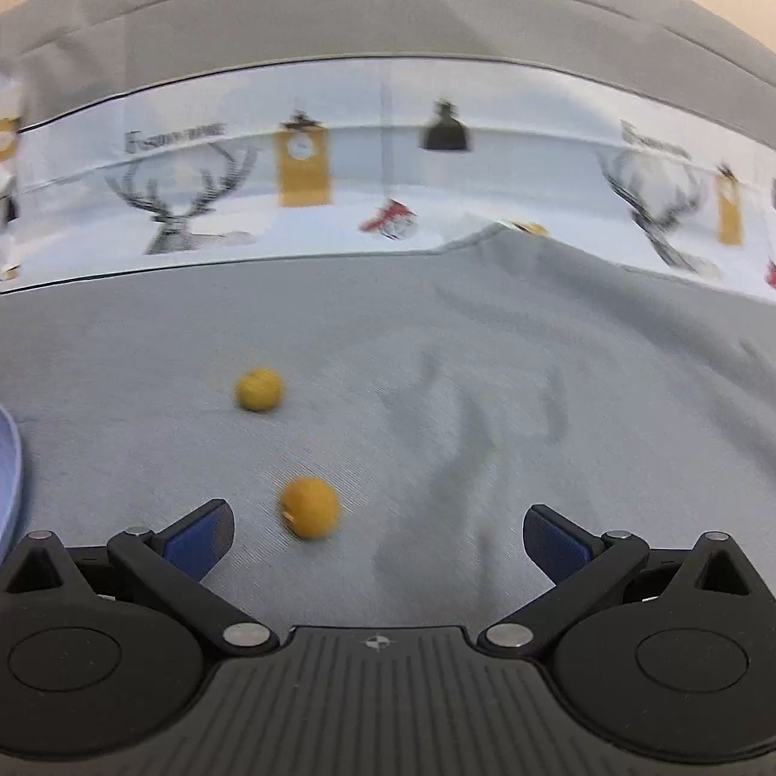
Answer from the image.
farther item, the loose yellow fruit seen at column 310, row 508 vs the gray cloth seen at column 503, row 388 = gray cloth
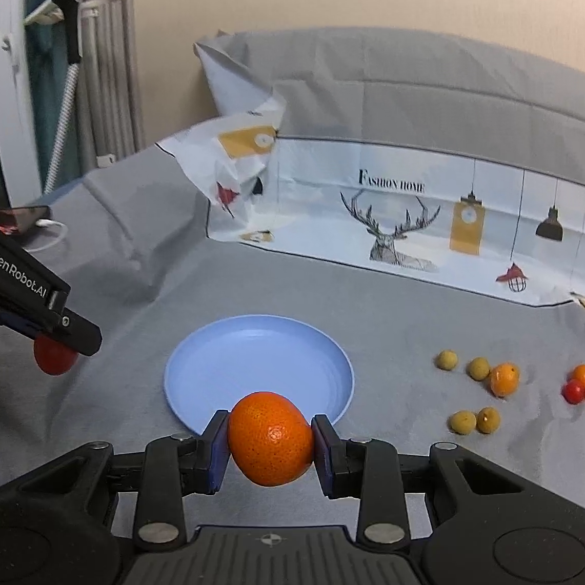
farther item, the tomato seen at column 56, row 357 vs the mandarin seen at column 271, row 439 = tomato
